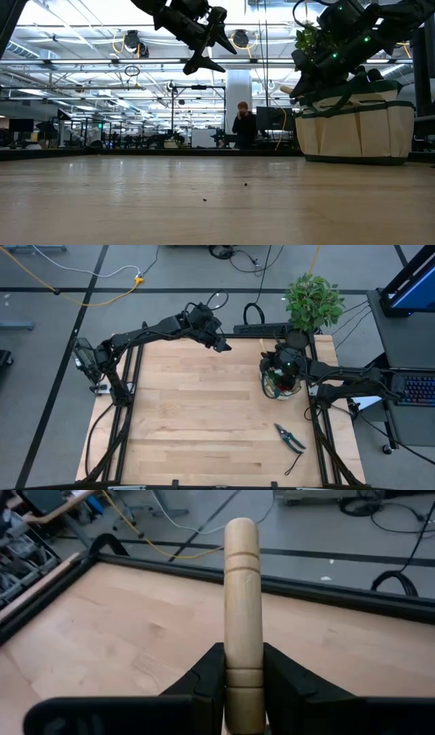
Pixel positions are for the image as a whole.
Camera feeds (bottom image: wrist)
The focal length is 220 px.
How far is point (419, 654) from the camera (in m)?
0.219
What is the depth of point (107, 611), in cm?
44.6
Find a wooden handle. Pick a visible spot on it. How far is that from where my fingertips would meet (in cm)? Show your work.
Where the fingertips would meet: at (240, 651), depth: about 10.9 cm
Wooden handle: at (242, 598), depth: about 9.4 cm
Forward = object depth - fingertip depth = 9.4 - 10.9 = -1.5 cm
Right of the fingertips: about -0.1 cm
Down from the fingertips: about -2.5 cm
Straight-line distance = sqrt(forward^2 + right^2 + down^2) = sqrt((-1.5)^2 + (-0.1)^2 + (-2.5)^2) = 2.9 cm
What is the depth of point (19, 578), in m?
1.770
